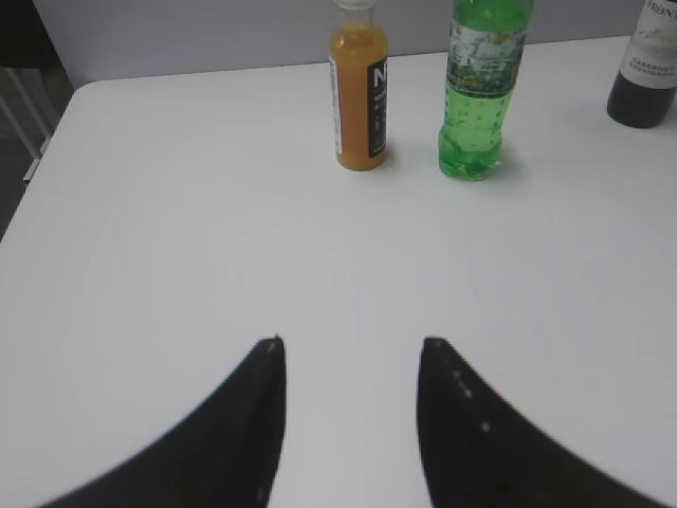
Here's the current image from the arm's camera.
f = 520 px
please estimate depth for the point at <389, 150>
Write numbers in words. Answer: fifty-two centimetres
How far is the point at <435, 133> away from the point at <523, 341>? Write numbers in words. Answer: twenty-five centimetres
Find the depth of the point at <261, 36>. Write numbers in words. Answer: sixty-one centimetres
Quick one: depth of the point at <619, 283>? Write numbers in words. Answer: forty centimetres
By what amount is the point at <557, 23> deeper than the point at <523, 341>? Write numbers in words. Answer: twenty-eight centimetres
